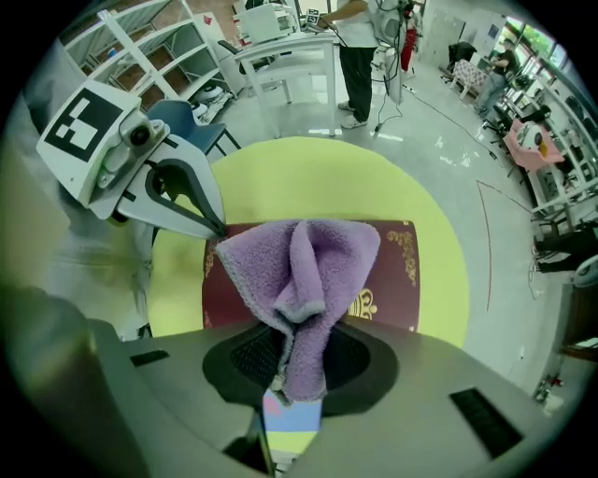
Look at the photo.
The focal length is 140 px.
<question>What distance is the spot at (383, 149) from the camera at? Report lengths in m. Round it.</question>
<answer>about 0.99 m</answer>
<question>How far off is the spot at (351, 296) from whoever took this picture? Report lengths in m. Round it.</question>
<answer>about 0.08 m</answer>
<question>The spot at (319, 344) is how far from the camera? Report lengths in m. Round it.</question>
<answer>about 0.08 m</answer>
